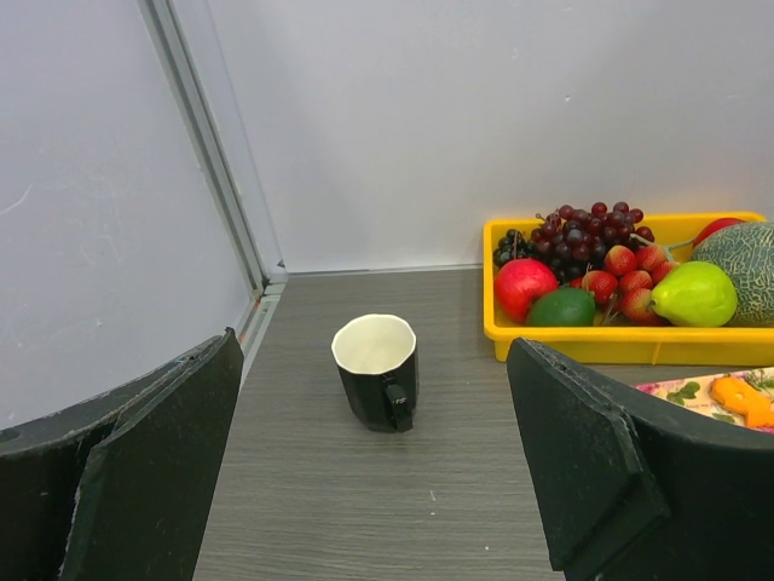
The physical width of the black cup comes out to 7.5 centimeters.
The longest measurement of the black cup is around 12.1 centimeters.
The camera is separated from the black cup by 50.7 centimeters.
